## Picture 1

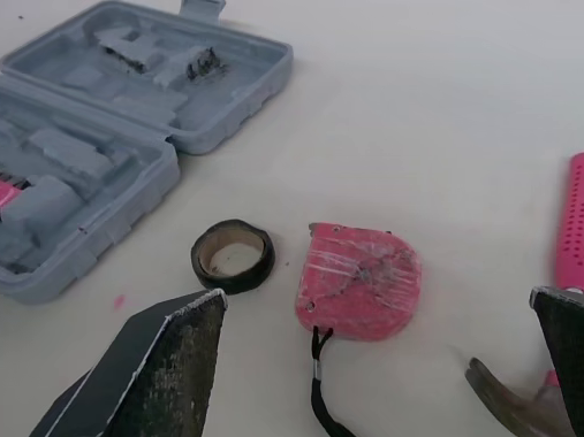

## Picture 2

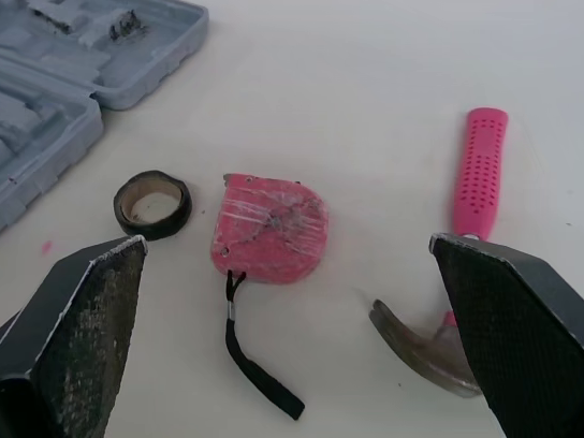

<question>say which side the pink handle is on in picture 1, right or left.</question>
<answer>right</answer>
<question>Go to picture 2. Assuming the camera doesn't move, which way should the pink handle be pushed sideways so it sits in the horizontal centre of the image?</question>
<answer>left</answer>
